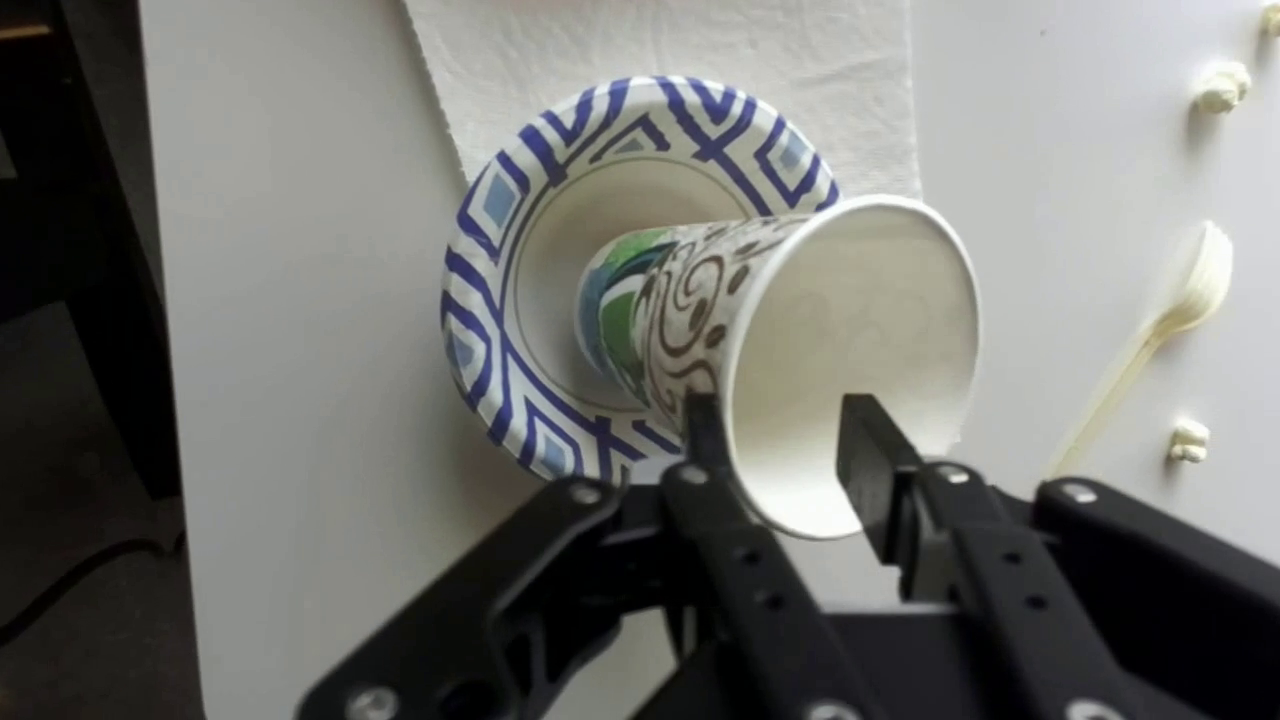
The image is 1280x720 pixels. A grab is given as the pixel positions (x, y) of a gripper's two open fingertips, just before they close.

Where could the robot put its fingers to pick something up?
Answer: [[1175, 249], [1201, 332]]

